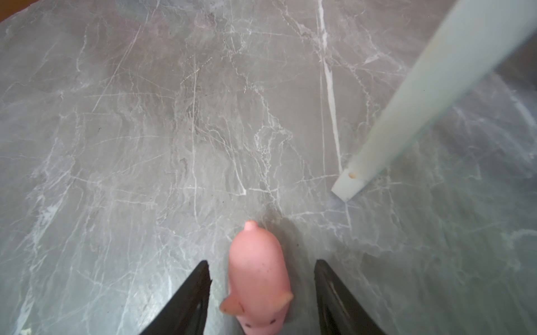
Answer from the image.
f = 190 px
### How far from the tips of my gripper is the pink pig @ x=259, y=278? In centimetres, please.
~0.9 centimetres

